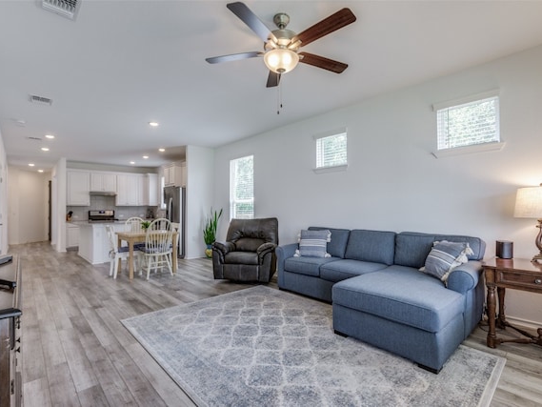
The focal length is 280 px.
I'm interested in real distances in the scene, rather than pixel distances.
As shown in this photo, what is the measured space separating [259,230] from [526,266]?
3535 mm

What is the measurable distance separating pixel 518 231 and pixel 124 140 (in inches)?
260

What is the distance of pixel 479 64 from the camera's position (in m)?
2.98

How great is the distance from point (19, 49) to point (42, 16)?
680 mm

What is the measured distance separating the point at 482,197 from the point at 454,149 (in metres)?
0.60

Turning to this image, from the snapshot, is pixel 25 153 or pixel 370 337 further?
pixel 25 153

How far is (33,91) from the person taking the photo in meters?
3.43

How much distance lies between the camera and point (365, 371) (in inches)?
81.2

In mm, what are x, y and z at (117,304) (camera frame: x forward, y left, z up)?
(3513, 1921, -1265)

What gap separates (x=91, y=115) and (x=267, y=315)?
4.00m

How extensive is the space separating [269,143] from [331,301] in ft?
10.4

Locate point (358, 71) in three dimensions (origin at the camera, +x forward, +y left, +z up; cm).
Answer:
(307, -96, 145)

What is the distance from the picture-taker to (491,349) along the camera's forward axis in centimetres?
238

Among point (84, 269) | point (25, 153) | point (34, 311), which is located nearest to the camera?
point (34, 311)

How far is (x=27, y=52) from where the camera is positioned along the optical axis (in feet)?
8.64

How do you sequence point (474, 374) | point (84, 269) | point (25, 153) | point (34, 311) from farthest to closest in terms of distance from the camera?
1. point (25, 153)
2. point (84, 269)
3. point (34, 311)
4. point (474, 374)

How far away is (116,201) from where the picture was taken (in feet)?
29.0

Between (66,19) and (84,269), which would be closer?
(66,19)

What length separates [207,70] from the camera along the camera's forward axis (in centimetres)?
299

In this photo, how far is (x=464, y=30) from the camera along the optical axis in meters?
2.40

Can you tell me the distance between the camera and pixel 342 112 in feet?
13.8

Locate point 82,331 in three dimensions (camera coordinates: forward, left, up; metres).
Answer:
(2.76, 1.86, -1.26)
